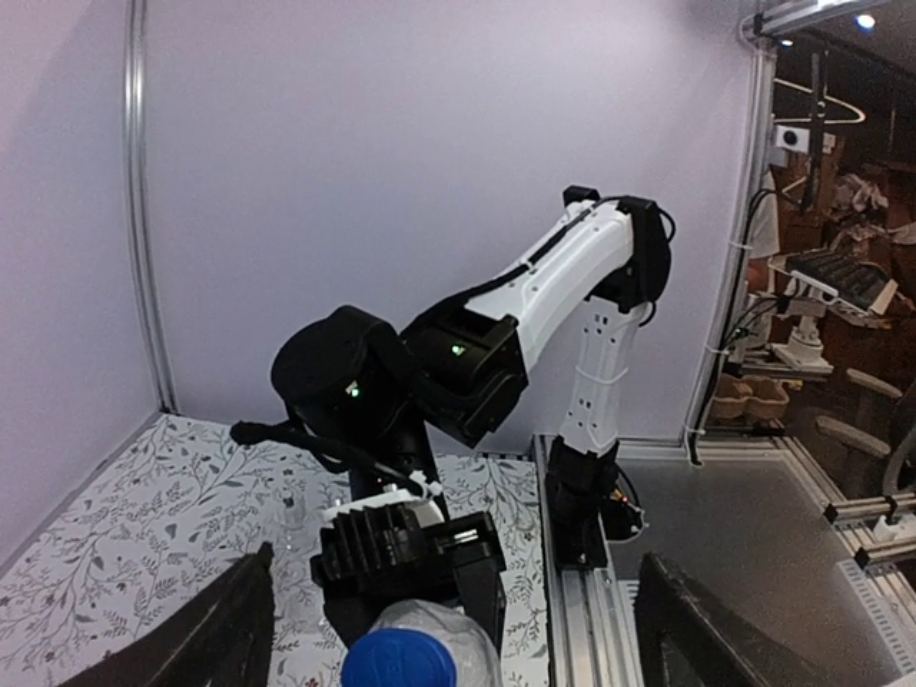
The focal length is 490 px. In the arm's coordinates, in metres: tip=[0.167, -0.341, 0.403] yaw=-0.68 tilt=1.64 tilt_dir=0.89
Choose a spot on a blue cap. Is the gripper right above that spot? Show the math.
Blue cap: pixel (390, 657)
Going straight down, the gripper lands at: (445, 663)
Gap right in the image ~ -0.015 m
Gap up in the image ~ 0.001 m
Image right, in the arm's axes = (cos(yaw), sin(yaw)) = (cos(-0.68), sin(-0.68)) = (0.778, -0.629)
Image up, in the arm's axes = (-sin(yaw), cos(yaw)) = (0.629, 0.778)
Move = gap right * image right + gap up * image up = -0.015 * (0.778, -0.629) + 0.001 * (0.629, 0.778) = (-0.011, 0.010) m
Goal = tip + move = (0.167, -0.341) + (-0.011, 0.010) = (0.156, -0.331) m
Distance to move = sqrt((-0.011)**2 + 0.010**2) = 0.015 m
Lined up (within 0.02 m)? 0.015 < 0.02, so yes
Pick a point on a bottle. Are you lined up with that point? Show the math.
Bottle: pixel (421, 643)
Going straight down, the gripper lands at: (445, 663)
Gap right in the image ~ -0.007 m
Gap up in the image ~ 0.005 m
Image right, in the arm's axes = (cos(yaw), sin(yaw)) = (cos(-0.68), sin(-0.68)) = (0.778, -0.629)
Image up, in the arm's axes = (-sin(yaw), cos(yaw)) = (0.629, 0.778)
Move = gap right * image right + gap up * image up = -0.007 * (0.778, -0.629) + 0.005 * (0.629, 0.778) = (-0.002, 0.008) m
Goal = tip + move = (0.167, -0.341) + (-0.002, 0.008) = (0.165, -0.333) m
Distance to move = sqrt((-0.002)**2 + 0.008**2) = 0.008 m
Lined up (within 0.02 m)? 0.008 < 0.02, so yes
